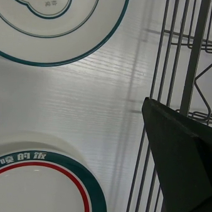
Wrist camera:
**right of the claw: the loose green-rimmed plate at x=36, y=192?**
No

